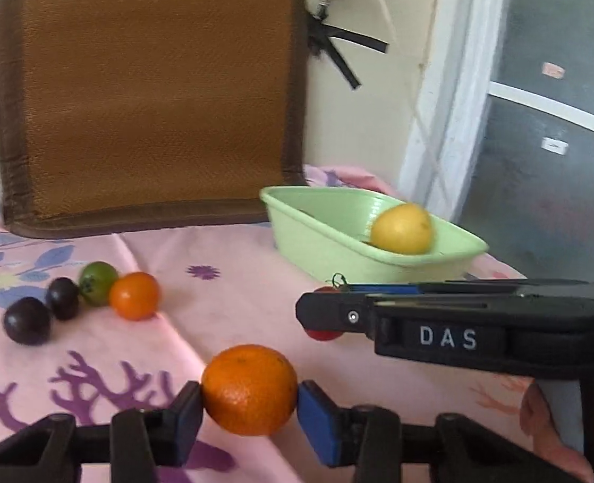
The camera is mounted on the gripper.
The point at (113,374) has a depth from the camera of 18 cm.
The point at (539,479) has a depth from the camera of 6 cm.
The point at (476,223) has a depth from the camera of 62 cm.
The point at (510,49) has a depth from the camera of 52 cm.
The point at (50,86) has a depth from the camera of 34 cm.
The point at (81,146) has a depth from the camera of 38 cm.
